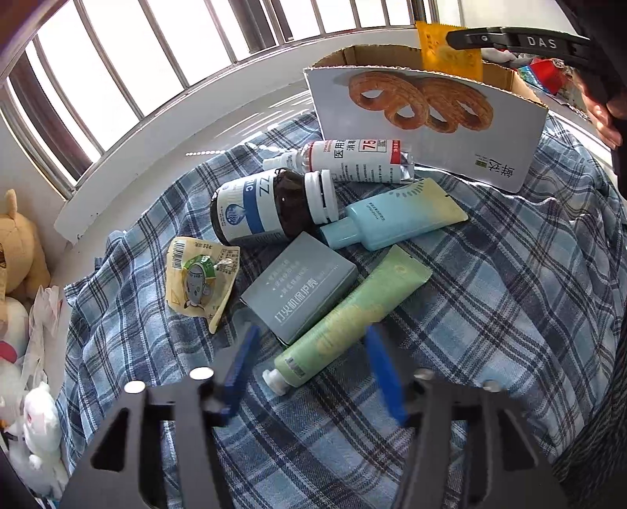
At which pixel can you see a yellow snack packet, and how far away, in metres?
(200,278), 0.157 metres

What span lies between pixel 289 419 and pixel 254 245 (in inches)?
4.66

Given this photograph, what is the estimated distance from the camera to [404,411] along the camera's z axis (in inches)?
2.40

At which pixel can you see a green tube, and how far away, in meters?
(353, 309), 0.131 meters

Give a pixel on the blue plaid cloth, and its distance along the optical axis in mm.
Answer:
(490, 294), 123 mm

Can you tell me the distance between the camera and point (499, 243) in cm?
13.9

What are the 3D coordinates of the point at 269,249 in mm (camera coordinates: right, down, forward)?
(-34, -12, 186)

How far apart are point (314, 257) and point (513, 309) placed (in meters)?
0.133

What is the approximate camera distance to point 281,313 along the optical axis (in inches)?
5.45

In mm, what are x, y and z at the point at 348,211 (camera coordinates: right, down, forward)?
(25, -38, 167)

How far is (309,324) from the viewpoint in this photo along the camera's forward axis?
5.33 inches

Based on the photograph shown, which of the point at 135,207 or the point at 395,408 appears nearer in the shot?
the point at 395,408

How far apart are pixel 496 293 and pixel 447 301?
0.036 metres

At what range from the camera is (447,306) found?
0.433 feet

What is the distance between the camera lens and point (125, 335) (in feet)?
0.570

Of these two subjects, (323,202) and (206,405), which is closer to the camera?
(206,405)

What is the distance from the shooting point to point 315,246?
156 mm

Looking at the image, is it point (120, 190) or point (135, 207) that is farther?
point (120, 190)

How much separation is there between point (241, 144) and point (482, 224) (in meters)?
0.287

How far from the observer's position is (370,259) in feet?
0.527

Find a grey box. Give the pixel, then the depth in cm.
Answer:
[302, 286], 14.4 cm

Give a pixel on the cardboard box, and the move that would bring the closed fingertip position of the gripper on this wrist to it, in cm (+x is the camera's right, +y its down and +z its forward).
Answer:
(431, 118), offset (9.4, -15.1, 1.8)

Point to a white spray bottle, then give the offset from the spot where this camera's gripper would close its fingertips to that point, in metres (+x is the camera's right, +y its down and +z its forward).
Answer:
[353,161], offset (0.032, -0.117, 0.047)
